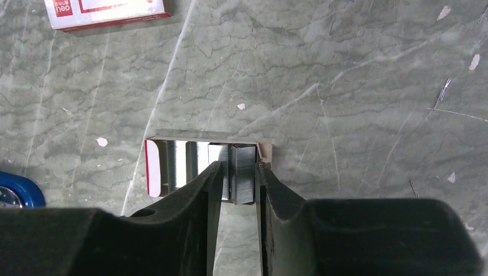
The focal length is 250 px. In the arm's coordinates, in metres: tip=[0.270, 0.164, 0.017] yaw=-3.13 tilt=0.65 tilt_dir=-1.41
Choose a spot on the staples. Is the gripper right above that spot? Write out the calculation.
Staples: pixel (241, 157)
Where the gripper would land: (240, 165)
Offset right in the image: about 0.001 m
Offset up in the image: about 0.005 m
Image right, in the arm's axes = (cos(yaw), sin(yaw)) = (cos(-3.13), sin(-3.13)) = (-1.000, -0.012)
Image up, in the arm's axes = (-sin(yaw), cos(yaw)) = (0.012, -1.000)
Move = offset right * image right + offset up * image up = 0.001 * (-1.000, -0.012) + 0.005 * (0.012, -1.000) = (-0.001, -0.005) m
Target = tip + move = (0.270, 0.164) + (-0.001, -0.005) = (0.269, 0.159) m
Length of the move = sqrt((-0.001)^2 + (-0.005)^2) = 0.005 m
Lined up (within 0.02 m)? 0.005 < 0.02, so yes
